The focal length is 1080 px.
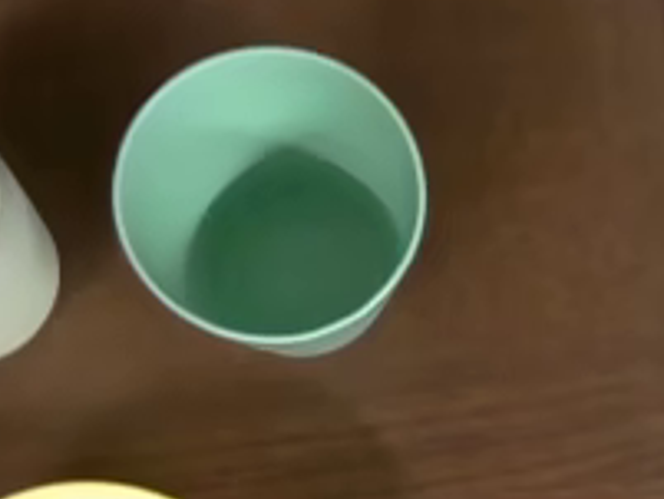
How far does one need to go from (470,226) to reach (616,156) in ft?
0.18

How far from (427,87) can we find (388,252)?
6.0 cm

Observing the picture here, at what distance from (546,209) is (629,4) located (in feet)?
0.26

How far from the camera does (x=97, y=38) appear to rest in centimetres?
38.4

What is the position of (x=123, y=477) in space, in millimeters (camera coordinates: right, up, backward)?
(-66, -73, -343)

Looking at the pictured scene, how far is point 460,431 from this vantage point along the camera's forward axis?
33.8 centimetres

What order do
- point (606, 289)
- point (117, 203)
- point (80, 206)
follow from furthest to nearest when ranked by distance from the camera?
point (80, 206)
point (606, 289)
point (117, 203)

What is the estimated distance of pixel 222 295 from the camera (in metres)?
0.35

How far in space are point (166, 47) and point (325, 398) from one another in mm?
132

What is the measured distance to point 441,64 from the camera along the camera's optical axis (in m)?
0.37

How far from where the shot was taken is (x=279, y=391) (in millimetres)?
346

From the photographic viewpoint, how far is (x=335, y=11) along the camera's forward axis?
0.38m

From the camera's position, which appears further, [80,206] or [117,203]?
[80,206]

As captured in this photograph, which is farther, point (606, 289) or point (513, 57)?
point (513, 57)

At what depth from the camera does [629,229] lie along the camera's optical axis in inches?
13.80

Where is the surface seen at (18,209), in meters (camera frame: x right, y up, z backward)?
(-0.085, 0.010, -0.307)

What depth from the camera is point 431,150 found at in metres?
0.36

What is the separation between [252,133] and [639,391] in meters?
0.14

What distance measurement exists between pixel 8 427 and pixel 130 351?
4.6cm

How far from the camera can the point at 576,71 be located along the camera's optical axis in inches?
14.43

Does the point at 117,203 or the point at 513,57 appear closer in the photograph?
the point at 117,203

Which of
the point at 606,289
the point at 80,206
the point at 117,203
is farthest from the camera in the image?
the point at 80,206

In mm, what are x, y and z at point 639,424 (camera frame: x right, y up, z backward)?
(99, -56, -334)
